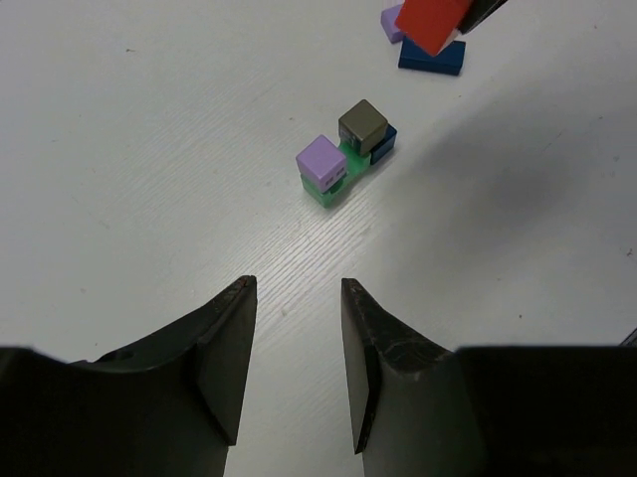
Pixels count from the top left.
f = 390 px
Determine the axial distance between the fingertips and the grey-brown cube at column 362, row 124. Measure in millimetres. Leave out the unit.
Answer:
190
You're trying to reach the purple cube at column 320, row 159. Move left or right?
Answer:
right
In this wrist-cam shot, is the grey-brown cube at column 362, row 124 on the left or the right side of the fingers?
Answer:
right
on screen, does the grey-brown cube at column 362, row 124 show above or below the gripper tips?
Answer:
above
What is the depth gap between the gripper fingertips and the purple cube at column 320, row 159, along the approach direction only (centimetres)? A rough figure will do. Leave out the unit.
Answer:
16
